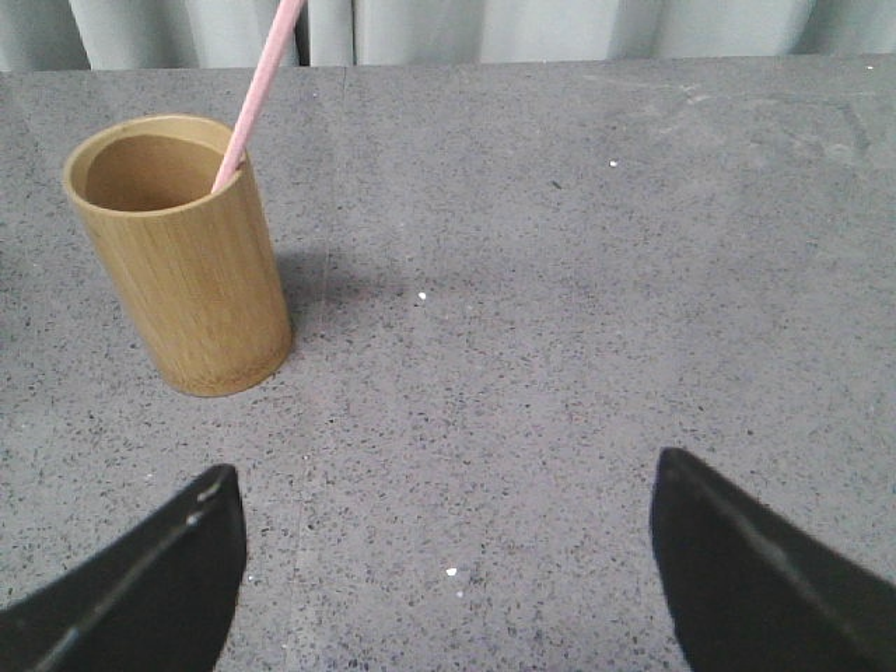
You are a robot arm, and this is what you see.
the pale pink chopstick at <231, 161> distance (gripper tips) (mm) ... 235
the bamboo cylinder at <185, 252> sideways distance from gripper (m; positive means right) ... -0.118
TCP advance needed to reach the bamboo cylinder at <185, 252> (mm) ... 198
